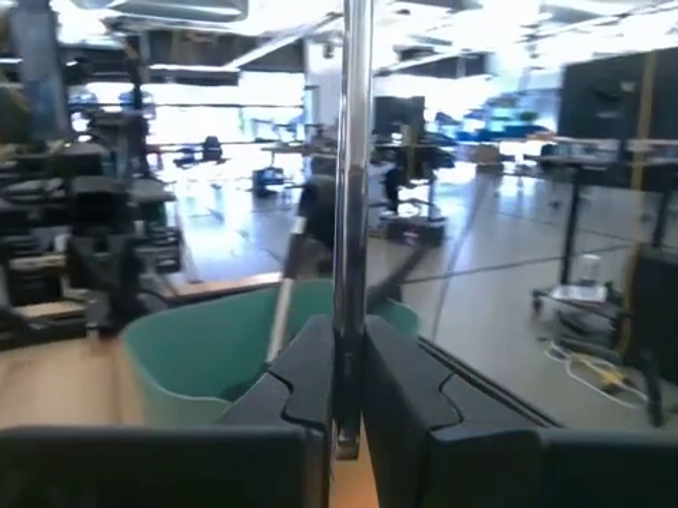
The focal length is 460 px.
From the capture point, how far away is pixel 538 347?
2.480 metres

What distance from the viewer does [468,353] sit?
2422 millimetres

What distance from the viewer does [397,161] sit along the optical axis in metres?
4.538

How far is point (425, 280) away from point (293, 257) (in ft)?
9.851

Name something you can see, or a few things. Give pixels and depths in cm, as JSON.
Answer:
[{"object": "steel-handled utensil", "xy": [352, 168], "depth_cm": 10.0}]

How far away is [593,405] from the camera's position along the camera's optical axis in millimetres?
1999

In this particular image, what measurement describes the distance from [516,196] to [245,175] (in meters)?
3.099

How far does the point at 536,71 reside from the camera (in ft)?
16.751

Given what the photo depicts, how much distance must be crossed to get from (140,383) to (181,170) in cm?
490.2

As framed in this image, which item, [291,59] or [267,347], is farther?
[291,59]

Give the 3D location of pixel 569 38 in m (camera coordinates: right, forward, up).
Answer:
(2.406, 4.933, 2.252)

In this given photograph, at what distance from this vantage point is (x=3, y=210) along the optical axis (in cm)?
99.6

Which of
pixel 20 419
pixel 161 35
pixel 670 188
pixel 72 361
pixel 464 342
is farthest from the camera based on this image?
pixel 161 35

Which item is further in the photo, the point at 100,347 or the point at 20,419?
the point at 100,347

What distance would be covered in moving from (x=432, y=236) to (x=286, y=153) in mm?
1898

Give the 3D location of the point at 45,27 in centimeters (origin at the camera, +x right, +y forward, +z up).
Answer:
(-65.0, 96.9, 50.4)

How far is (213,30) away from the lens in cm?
473.9

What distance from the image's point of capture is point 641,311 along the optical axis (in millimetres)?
2218
